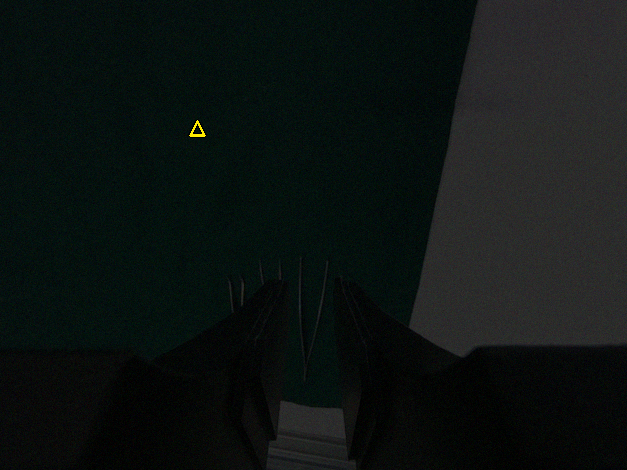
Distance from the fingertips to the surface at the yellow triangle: 15 cm.
